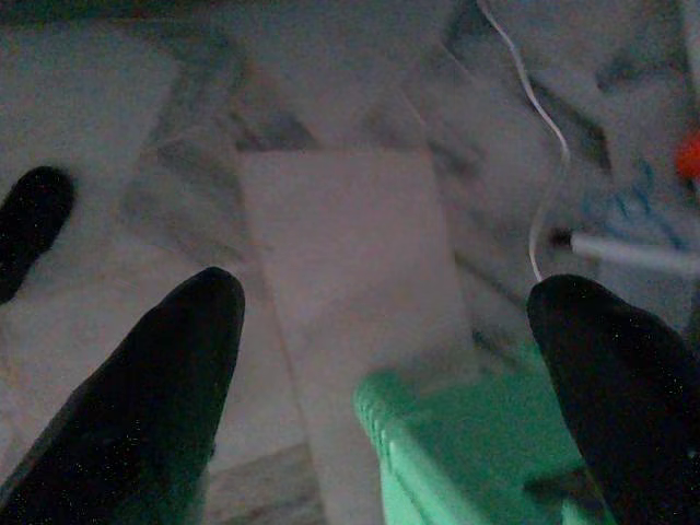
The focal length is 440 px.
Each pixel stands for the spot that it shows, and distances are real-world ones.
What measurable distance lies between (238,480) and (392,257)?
0.41 metres

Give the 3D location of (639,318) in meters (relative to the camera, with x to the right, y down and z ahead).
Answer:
(0.049, 0.010, 0.075)

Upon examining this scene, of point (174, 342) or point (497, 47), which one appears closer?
point (174, 342)

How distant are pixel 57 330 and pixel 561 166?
84.9 cm

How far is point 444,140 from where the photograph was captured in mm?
727

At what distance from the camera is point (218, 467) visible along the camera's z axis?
2.153ft

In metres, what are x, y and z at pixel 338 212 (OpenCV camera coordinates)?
(-0.018, -0.069, 0.684)

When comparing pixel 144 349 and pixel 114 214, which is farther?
pixel 114 214

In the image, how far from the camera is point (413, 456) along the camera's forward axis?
508 millimetres

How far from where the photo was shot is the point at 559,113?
2.625ft

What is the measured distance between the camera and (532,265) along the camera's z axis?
0.77 m

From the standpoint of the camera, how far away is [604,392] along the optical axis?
74 millimetres

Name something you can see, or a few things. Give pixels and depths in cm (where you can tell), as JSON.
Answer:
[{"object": "mint-green stool", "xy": [459, 448]}, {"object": "thin white cable", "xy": [558, 133]}, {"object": "pale rectangular sheet", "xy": [340, 273], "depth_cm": 68.7}]

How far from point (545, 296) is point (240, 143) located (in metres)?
0.61

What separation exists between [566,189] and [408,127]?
1.049 feet

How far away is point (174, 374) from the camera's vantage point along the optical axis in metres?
0.07

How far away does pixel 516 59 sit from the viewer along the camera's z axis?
776 mm

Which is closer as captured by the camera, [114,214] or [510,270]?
[114,214]
